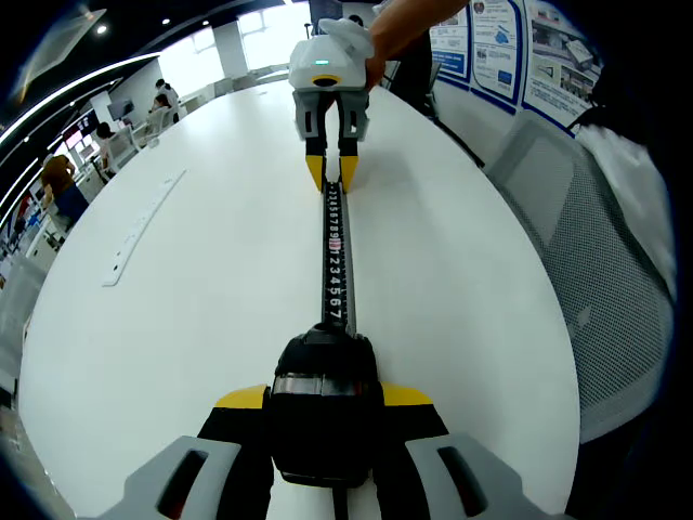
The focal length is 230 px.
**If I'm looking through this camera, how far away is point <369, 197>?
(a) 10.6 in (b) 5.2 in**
(a)

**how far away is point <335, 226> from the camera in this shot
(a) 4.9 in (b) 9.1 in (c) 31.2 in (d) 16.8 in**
(b)

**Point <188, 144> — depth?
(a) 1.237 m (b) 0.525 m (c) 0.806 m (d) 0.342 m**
(b)

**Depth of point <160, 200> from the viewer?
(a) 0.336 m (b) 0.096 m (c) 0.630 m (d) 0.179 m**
(a)

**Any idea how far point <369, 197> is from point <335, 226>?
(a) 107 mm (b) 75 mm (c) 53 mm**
(b)

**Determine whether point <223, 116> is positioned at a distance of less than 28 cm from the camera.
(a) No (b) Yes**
(a)

